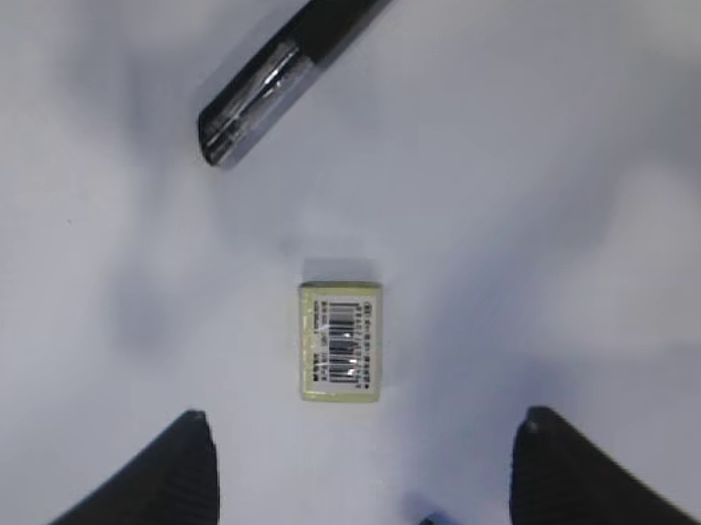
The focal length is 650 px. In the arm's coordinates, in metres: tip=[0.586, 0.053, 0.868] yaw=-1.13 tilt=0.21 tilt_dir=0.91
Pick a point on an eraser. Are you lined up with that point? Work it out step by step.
Eraser: pixel (340, 340)
Where the gripper would land: (377, 337)
Offset right in the image ≈ -0.009 m
Offset up in the image ≈ -0.001 m
Image right, in the arm's axes = (cos(yaw), sin(yaw)) = (cos(-1.13), sin(-1.13)) = (0.427, -0.904)
Image up, in the arm's axes = (-sin(yaw), cos(yaw)) = (0.904, 0.427)
Move = offset right × image right + offset up × image up = -0.009 × (0.427, -0.904) + (-0.001) × (0.904, 0.427) = (-0.005, 0.008) m
Target = tip + move = (0.586, 0.053) + (-0.005, 0.008) = (0.581, 0.061) m
Distance to move = √((-0.005)² + 0.008²) = 0.009 m
Lined up (within 0.02 m)? 0.009 < 0.02, so yes
